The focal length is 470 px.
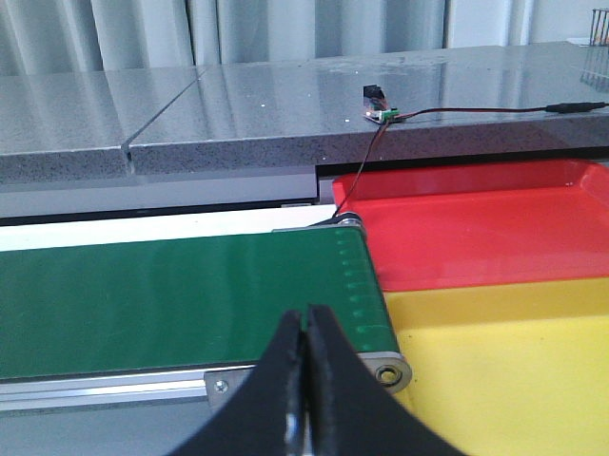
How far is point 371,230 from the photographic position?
529mm

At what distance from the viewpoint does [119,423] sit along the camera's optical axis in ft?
0.916

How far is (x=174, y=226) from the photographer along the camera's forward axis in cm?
57.9

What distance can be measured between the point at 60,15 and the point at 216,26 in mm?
360

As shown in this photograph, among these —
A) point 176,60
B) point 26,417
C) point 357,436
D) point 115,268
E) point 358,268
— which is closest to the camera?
point 357,436

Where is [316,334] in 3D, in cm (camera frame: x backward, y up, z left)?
(-9.6, -2.4, -0.3)

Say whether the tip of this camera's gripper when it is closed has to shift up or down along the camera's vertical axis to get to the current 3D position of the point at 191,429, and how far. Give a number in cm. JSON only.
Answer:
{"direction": "down", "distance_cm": 9.6}

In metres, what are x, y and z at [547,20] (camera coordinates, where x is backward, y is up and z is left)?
(-1.091, 0.454, -0.568)

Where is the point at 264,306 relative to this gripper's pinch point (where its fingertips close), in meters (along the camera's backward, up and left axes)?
(-0.190, -0.027, 0.027)

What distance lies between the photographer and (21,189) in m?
0.582

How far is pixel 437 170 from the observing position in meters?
0.582

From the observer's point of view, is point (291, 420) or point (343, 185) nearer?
point (291, 420)

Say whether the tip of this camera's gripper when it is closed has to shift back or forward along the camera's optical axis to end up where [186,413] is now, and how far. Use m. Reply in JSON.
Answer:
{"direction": "forward", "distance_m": 0.161}

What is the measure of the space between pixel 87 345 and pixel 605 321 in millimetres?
378

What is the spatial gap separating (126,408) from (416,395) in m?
0.185

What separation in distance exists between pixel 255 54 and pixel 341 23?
22.0 centimetres

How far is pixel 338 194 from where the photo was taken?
560 millimetres

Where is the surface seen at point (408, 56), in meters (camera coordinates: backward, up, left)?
(-1.031, 0.352, -0.235)

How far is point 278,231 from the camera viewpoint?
394 millimetres

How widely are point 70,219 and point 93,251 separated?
10.20 inches

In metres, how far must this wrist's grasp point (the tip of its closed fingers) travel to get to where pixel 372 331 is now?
0.170

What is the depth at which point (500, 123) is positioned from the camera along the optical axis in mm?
546

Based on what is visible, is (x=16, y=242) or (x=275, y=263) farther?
(x=16, y=242)

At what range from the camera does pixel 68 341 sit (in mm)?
289

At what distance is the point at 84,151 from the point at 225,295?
333 millimetres

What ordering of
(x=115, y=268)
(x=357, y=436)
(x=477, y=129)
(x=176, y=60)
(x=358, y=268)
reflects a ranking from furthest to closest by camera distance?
1. (x=176, y=60)
2. (x=477, y=129)
3. (x=115, y=268)
4. (x=358, y=268)
5. (x=357, y=436)

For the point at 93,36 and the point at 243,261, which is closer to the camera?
the point at 243,261
